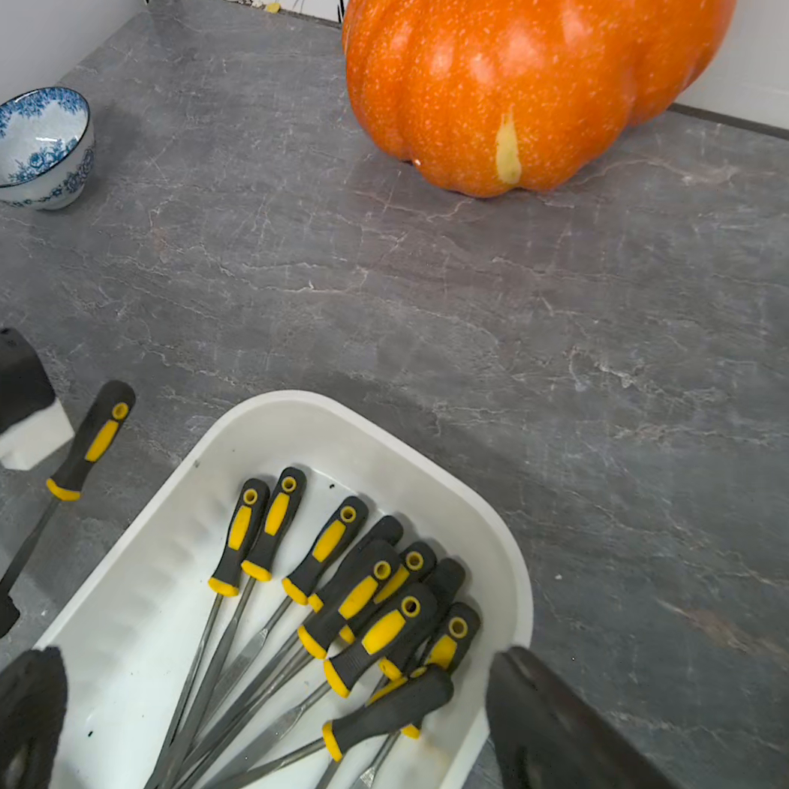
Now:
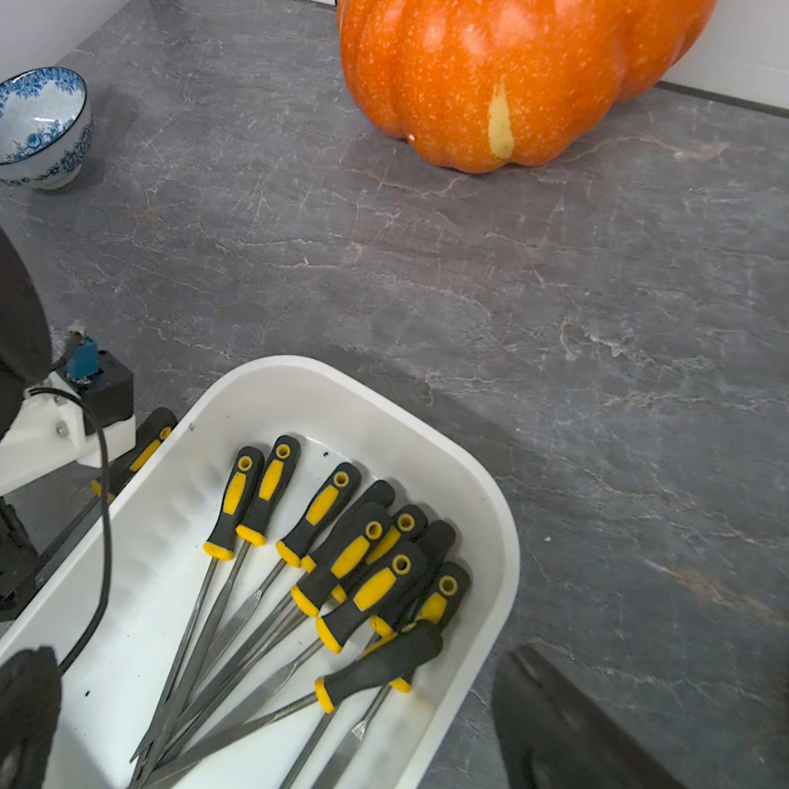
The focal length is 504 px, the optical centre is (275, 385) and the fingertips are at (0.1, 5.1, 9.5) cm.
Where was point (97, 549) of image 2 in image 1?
[104, 585]
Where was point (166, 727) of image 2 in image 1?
[170, 770]
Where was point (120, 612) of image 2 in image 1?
[123, 650]
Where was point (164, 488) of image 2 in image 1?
[169, 523]
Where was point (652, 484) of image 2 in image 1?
[665, 521]
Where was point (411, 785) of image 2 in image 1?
out of view
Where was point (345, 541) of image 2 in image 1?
[353, 580]
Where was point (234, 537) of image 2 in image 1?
[239, 572]
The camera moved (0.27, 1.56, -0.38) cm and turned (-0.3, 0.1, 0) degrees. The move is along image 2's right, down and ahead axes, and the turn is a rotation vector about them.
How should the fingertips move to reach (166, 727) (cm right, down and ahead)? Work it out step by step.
Match in image 1: (170, 770)
Lens distortion: small
Without the rotation = (170, 770) rotated by (0.3, -0.1, 0) degrees = (170, 766)
Parallax in y = 766 - 727 = 39 px
Pixels from centre = 766 - 385 = 381 px
Depth = (focal length * move down - pixels from centre * move ahead) / parallax = (504 * 1.56 - 381 * (-0.38)) / 39 = (786.24 - (-144.78)) / 39 = 931.02 / 39 = 23.9 cm
Right of the camera ~ -5.2 cm
Down from the camera ~ 15.1 cm
From the fingertips = (right, down, depth) - fingertips = (-5.2, 15.1, 23.9) - (0.1, 5.1, 9.5) = (-5.3, 10.0, 14.4) cm
Would closing now pinch that exact spot? no
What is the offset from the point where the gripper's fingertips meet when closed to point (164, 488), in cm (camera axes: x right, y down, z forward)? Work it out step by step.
Match in image 1: (169, 523)
Lens distortion: small
Without the rotation = (169, 523) rotated by (0.3, -0.1, 0) degrees = (168, 520)
Parallax in y = 520 - 488 = 32 px
Pixels from centre = 520 - 385 = 135 px
Depth = (focal length * move down - pixels from centre * move ahead) / parallax = (504 * 1.56 - 135 * (-0.38)) / 32 = (786.24 - (-51.3)) / 32 = 837.54 / 32 = 26.2 cm
Right of the camera ~ -5.8 cm
Down from the camera ~ 5.0 cm
From the fingertips = (right, down, depth) - fingertips = (-5.8, 5.0, 26.2) - (0.1, 5.1, 9.5) = (-5.9, -0.1, 16.7) cm
Would closing now pinch that exact spot? no
